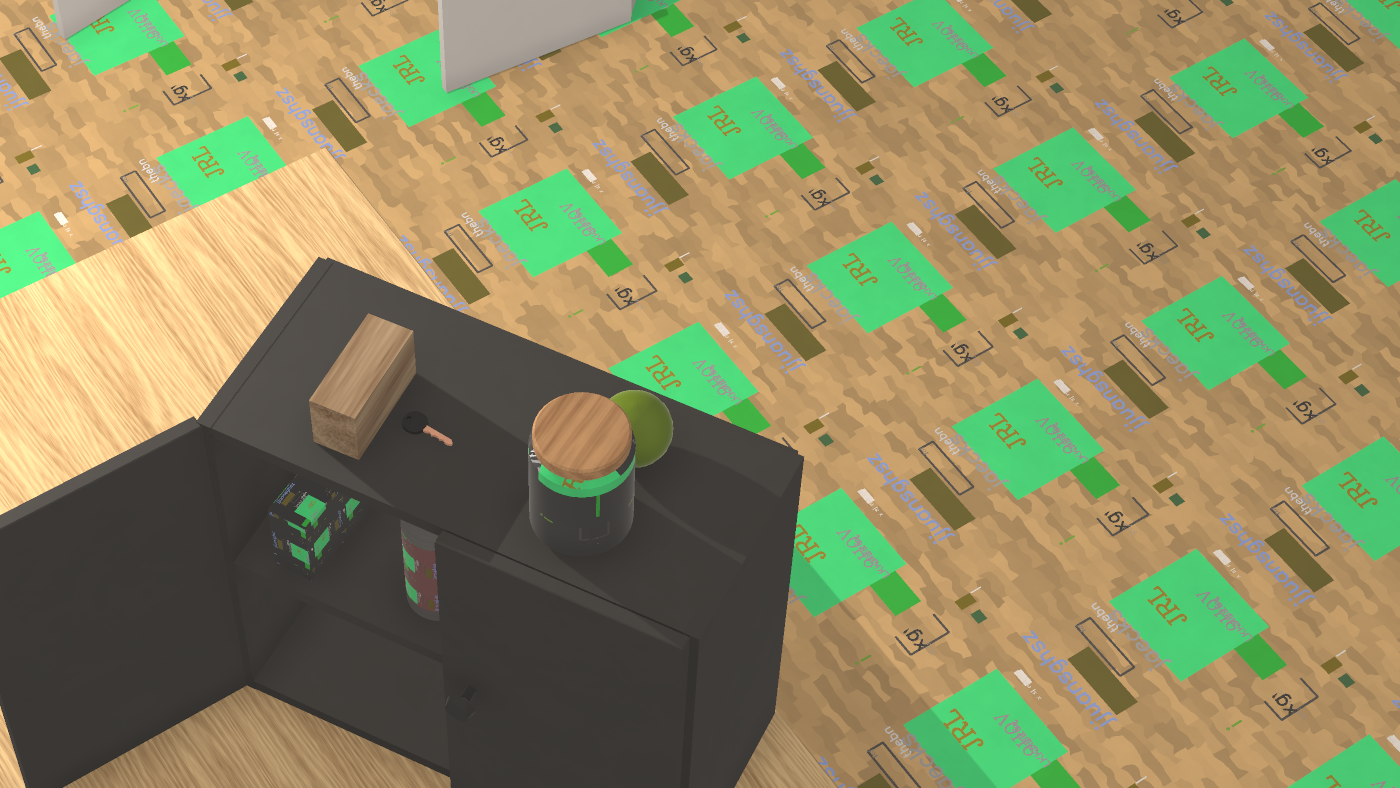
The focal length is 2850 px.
**How far does the jar at (x=581, y=474) lie from the point of view of this shot, in feet? Number only.**
7.5

**From the camera's viewpoint, is the key at (x=421, y=426) closer in than point (x=290, y=180)?**
Yes.

**Distance of the block at (x=363, y=386) from camera < 20 ft?**
Yes.

